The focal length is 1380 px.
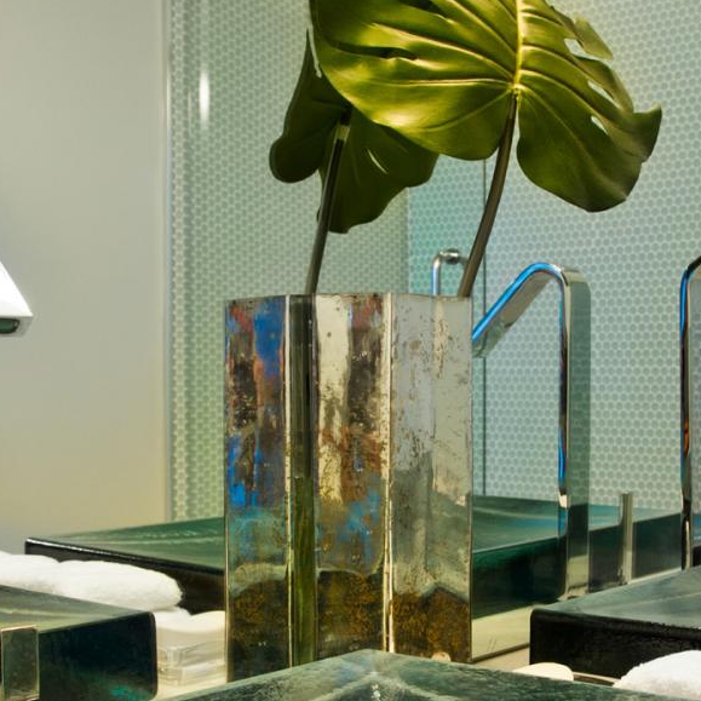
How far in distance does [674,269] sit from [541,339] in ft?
1.14

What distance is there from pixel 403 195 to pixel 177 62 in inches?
23.7

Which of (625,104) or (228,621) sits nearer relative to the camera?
(228,621)

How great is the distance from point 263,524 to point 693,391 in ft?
2.05

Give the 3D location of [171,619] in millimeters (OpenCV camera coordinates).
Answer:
(-143, 214, 1081)

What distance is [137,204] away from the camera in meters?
2.04

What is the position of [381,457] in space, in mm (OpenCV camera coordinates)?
(20, 66, 852)

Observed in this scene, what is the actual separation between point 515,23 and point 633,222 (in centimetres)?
140

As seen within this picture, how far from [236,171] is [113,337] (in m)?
0.30

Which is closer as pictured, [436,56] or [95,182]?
[436,56]

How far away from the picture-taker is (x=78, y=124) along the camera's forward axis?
1.97m

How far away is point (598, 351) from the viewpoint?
2.40m

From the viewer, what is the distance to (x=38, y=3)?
1956 millimetres

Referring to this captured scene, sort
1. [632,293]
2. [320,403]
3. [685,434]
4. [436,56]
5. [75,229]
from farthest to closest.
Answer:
[632,293]
[75,229]
[685,434]
[436,56]
[320,403]

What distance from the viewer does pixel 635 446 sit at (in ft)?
7.56

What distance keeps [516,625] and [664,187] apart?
1.33m

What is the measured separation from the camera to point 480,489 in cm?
151

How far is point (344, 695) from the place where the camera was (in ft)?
2.52

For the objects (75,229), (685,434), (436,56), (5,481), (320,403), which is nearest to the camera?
(320,403)

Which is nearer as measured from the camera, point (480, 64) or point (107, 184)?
point (480, 64)

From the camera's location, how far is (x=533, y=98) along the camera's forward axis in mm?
1079

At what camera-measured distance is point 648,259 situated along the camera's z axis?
2.40 meters

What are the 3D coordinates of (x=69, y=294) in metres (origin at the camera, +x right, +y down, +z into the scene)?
(-0.40, -0.08, 1.95)
